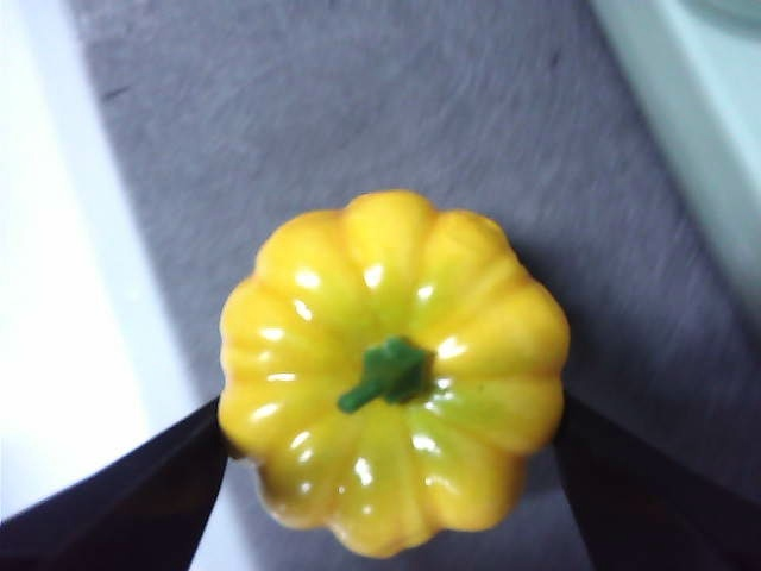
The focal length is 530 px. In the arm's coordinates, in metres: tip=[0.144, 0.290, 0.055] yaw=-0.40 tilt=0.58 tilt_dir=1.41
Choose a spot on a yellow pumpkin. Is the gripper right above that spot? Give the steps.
Yellow pumpkin: at (392, 357)
Spot straight below the gripper: (394, 412)
Gap right in the image ≈ 0.004 m
Gap up in the image ≈ 0.010 m
Image right, in the arm's axes = (cos(yaw), sin(yaw)) = (cos(-0.40), sin(-0.40)) = (0.921, -0.389)
Image up, in the arm's axes = (-sin(yaw), cos(yaw)) = (0.389, 0.921)
Move = gap right · image right + gap up · image up = 0.004 · (0.921, -0.389) + 0.010 · (0.389, 0.921) = (0.008, 0.008) m
Target = tip + move = (0.144, 0.290) + (0.008, 0.008) = (0.152, 0.298) m
Length of the move = √(0.008² + 0.008²) = 0.011 m
Lined up (within 0.02 m)? 0.011 < 0.02, so yes
